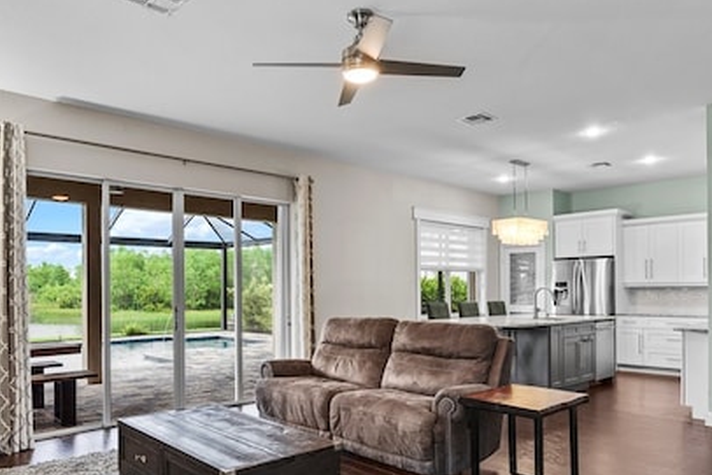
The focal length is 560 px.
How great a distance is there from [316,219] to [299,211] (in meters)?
0.39

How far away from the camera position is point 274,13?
336cm

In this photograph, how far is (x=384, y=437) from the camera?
12.4 feet

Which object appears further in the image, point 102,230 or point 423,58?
point 102,230

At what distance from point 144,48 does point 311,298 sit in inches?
137

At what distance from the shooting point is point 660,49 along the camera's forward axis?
4.02 m

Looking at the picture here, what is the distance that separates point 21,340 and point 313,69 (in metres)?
3.11

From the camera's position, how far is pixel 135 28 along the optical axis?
3496 millimetres

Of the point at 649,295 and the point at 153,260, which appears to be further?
the point at 649,295

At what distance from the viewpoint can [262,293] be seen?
6.41m

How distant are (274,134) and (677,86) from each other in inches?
144

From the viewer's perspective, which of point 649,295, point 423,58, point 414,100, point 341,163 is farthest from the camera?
point 649,295

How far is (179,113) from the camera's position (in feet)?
17.0

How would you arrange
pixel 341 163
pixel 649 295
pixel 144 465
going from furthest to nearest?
pixel 649 295 > pixel 341 163 > pixel 144 465

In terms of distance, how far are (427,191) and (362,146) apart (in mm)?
2335

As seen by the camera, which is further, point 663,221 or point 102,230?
point 663,221

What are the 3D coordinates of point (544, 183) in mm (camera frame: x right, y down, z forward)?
(2891, -825, 8923)

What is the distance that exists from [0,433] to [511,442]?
12.5 feet

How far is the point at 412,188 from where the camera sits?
8.36 meters

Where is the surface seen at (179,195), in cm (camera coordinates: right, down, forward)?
(-180, -43, 565)

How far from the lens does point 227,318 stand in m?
6.10

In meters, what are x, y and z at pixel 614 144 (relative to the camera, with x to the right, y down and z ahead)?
(2.91, -1.04, 6.60)

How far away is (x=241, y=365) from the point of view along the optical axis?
238 inches
